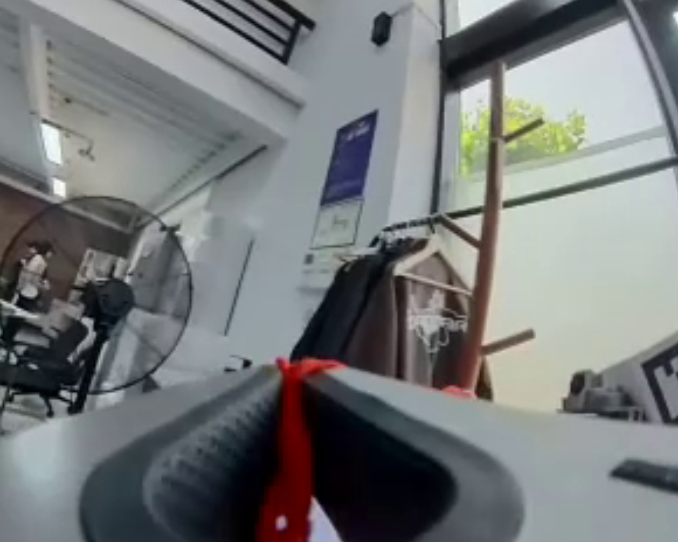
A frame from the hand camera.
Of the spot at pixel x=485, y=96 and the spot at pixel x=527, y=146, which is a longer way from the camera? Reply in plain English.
As for the spot at pixel x=485, y=96 and the spot at pixel x=527, y=146, the farther away is the spot at pixel x=485, y=96.
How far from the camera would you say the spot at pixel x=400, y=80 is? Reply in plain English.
The estimated depth of the spot at pixel x=400, y=80 from the camera is 1.47 metres.
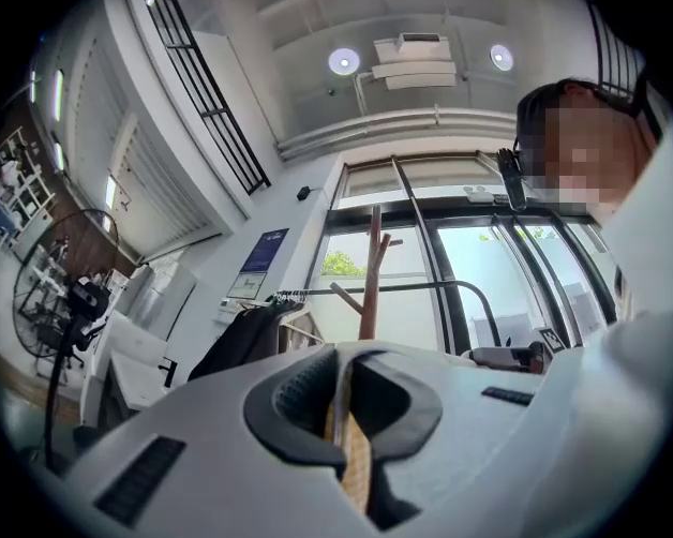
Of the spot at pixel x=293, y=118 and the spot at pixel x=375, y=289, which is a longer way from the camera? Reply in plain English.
As for the spot at pixel x=293, y=118 and the spot at pixel x=375, y=289, the farther away is the spot at pixel x=293, y=118.
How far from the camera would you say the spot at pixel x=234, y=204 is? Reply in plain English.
The estimated depth of the spot at pixel x=234, y=204 from the camera is 1.69 metres.
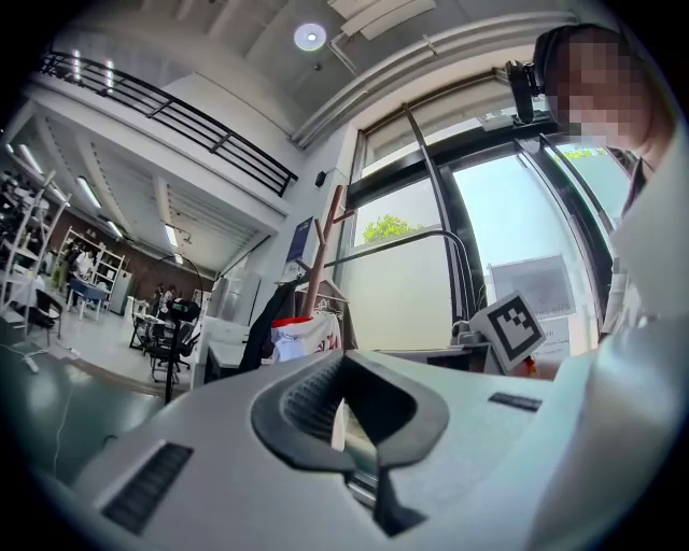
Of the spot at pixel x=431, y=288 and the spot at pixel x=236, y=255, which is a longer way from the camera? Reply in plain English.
As for the spot at pixel x=431, y=288 and the spot at pixel x=236, y=255, the farther away is the spot at pixel x=236, y=255.
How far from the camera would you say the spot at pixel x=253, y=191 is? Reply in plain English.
The estimated depth of the spot at pixel x=253, y=191 from the camera is 1.89 metres.
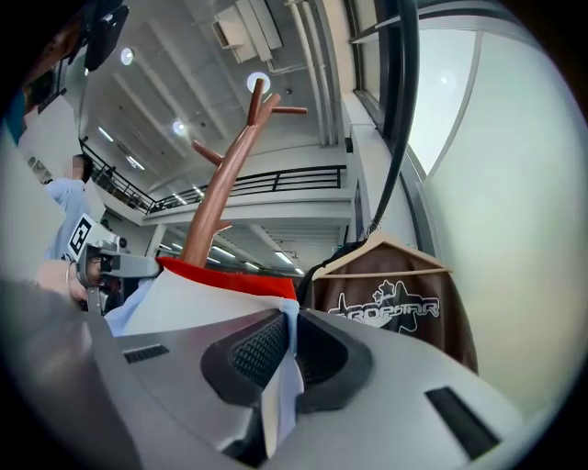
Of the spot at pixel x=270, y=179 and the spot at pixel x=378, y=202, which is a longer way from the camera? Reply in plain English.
As for the spot at pixel x=270, y=179 and the spot at pixel x=378, y=202, the farther away is the spot at pixel x=270, y=179.
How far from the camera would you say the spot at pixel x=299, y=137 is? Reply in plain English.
The estimated depth of the spot at pixel x=299, y=137 from the camera is 3.34 metres.
